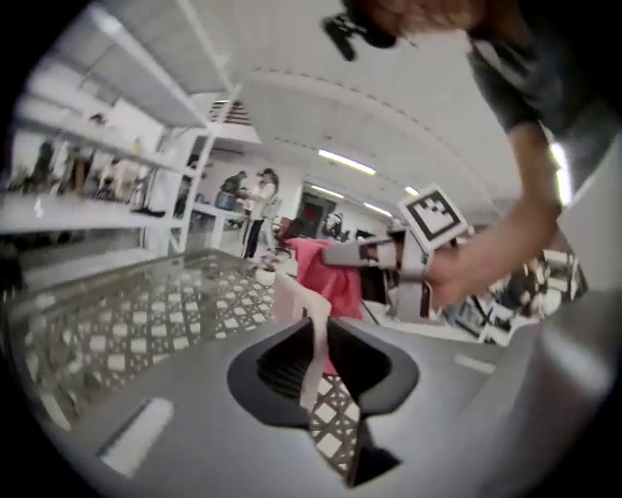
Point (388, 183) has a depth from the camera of 150.8 inches.
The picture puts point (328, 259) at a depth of 8.1 inches.
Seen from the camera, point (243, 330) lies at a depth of 8.8 inches.
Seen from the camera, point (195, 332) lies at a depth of 6.8 inches.
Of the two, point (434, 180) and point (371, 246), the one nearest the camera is point (371, 246).
